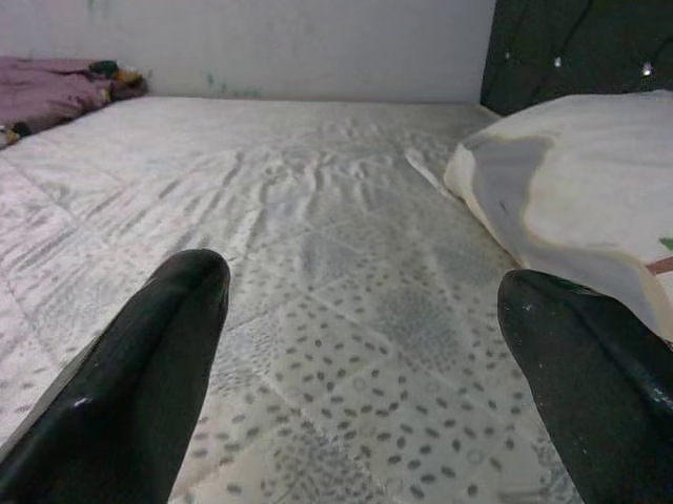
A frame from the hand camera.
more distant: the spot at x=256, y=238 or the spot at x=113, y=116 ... The spot at x=113, y=116
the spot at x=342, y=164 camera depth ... 76.5 cm
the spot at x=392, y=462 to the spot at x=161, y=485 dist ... 20.9 cm
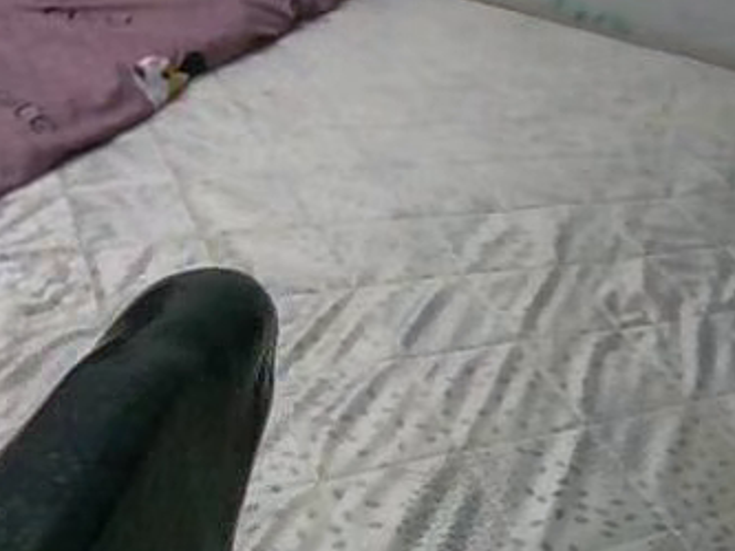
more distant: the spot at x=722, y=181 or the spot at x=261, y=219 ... The spot at x=722, y=181
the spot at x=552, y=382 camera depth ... 64.4 cm
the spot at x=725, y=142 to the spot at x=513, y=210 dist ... 34.7 cm
